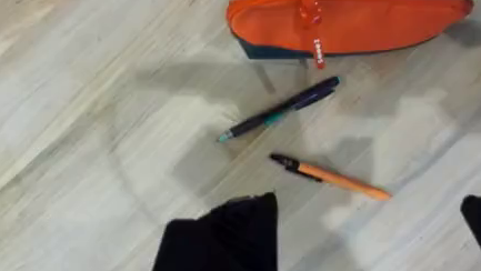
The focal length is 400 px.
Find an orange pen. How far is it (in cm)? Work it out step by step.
Position in the image: (332, 178)
Edges: (270, 158), (390, 196)
Apparent size = sqrt((390 - 270)^2 + (196 - 158)^2) = 126 px
Actual size ≈ 14.2 cm
Distance from the camera = focal length * actual size / apparent size = 400 * 14.2 / 126 = 45.1 cm
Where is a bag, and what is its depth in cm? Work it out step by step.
Position in the image: (349, 20)
Edges: (226, 18), (460, 18)
Apparent size = 460 - 226 = 234 px
Actual size ≈ 21.8 cm
Distance from the camera = focal length * actual size / apparent size = 400 * 21.8 / 234 = 37.3 cm
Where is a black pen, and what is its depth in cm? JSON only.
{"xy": [282, 110], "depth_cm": 42.9}
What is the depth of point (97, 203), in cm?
42.6
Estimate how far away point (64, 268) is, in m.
0.430
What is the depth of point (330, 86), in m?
0.430
